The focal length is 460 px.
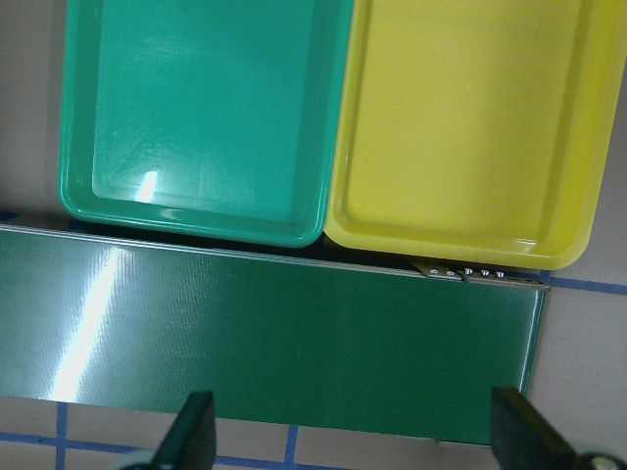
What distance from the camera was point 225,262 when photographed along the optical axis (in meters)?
0.392

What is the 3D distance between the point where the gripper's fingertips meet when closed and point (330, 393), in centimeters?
26.5

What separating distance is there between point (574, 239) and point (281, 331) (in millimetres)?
294

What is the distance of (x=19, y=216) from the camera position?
44.6 centimetres

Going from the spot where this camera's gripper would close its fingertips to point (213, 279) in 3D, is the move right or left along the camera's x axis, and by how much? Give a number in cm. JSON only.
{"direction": "left", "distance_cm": 10.0}

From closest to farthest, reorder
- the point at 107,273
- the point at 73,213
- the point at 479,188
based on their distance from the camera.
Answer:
the point at 107,273 → the point at 73,213 → the point at 479,188

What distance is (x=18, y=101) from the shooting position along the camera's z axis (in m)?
0.431

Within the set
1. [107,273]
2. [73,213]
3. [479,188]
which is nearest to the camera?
[107,273]

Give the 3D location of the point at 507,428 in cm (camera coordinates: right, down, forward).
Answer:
(5.6, 5.6, 13.1)

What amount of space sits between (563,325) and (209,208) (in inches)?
15.30

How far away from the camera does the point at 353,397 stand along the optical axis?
0.413 m

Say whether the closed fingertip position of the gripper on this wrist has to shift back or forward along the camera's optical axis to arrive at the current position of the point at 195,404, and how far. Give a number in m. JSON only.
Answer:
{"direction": "back", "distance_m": 0.026}

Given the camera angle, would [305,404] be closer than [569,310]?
Yes

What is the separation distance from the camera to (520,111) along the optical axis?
44.3cm

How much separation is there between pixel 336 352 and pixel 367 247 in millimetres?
101

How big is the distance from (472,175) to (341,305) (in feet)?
0.614

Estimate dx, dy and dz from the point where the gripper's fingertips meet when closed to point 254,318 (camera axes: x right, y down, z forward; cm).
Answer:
(-6.6, 1.6, 24.0)

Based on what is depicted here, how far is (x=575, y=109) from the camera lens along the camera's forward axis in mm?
440

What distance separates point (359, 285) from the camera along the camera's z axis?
0.398 metres

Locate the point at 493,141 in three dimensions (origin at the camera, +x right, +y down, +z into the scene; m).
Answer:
(0.175, -0.092, 0.448)

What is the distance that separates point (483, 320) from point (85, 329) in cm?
35.1

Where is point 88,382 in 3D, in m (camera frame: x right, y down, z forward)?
(-0.202, 0.131, 0.405)

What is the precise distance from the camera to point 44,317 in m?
0.396

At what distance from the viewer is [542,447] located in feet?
0.363

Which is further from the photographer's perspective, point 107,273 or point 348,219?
point 348,219

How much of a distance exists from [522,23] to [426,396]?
0.360m

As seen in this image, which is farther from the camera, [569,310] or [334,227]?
[569,310]
